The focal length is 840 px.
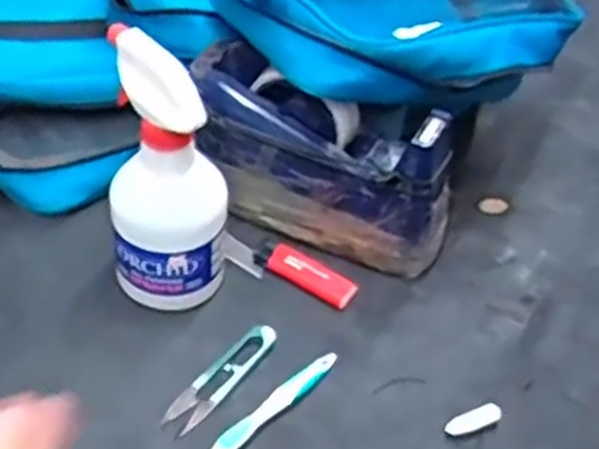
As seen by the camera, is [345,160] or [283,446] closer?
[283,446]

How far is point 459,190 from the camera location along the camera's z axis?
2.327ft

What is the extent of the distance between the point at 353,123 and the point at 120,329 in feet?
0.718

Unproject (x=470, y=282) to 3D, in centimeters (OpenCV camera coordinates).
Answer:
(12.9, 4.4, 64.3)

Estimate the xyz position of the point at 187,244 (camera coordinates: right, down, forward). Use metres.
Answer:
(-0.074, 0.013, 0.549)

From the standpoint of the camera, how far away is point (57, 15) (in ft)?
2.481

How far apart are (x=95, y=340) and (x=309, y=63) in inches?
9.42

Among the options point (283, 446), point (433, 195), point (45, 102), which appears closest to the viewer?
point (283, 446)

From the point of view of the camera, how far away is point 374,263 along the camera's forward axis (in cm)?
64.0

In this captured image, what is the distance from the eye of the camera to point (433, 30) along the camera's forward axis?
22.81 inches

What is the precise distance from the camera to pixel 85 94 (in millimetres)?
695

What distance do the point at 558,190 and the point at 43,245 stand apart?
42.5 centimetres

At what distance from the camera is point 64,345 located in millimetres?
563

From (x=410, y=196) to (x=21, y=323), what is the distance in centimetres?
28.4

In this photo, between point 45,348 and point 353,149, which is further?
point 353,149

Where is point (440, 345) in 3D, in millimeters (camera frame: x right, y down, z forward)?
(100, 86, 602)

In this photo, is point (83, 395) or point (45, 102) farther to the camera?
point (45, 102)

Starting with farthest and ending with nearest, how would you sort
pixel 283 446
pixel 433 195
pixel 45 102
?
pixel 45 102 > pixel 433 195 > pixel 283 446

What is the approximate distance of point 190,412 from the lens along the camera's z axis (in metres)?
0.536

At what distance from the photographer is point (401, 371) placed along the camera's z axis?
582 mm

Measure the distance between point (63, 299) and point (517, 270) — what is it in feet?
1.125

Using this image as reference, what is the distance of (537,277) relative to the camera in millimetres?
648

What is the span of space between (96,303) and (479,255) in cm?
29.6
